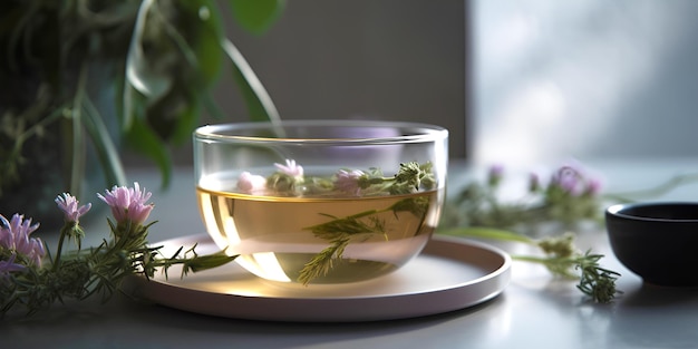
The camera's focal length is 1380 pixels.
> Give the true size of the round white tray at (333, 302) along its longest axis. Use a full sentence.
The true length of the round white tray at (333, 302), not its pixel size, is 152 millimeters.
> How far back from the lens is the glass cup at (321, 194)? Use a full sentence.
The camera sees the glass cup at (321, 194) at a depth of 542 millimeters.
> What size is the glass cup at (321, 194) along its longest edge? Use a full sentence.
At its longest, the glass cup at (321, 194) measures roughly 97 millimeters.
